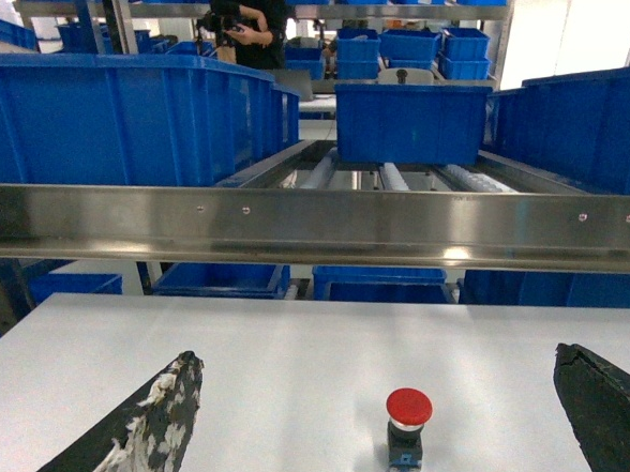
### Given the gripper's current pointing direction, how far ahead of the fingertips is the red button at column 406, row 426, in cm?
16.2

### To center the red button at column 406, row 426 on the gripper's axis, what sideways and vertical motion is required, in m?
0.043 to the right; 0.223 down

